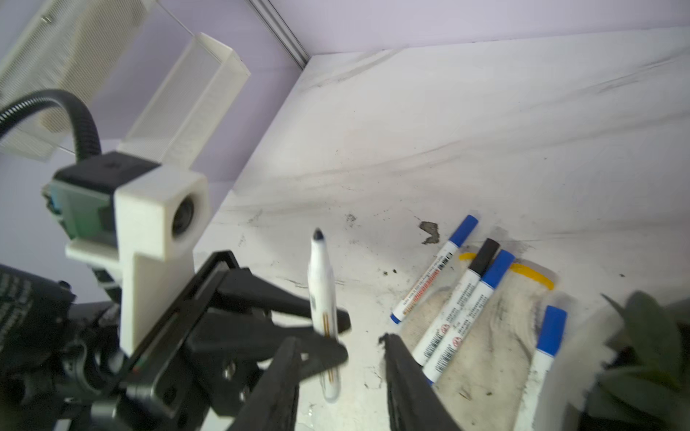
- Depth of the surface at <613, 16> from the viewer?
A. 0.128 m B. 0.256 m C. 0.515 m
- B.
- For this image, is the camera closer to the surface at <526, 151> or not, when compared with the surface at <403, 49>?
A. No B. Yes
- B.
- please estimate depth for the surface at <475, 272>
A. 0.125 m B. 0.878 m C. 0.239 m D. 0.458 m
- C.
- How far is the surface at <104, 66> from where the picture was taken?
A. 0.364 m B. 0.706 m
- A.
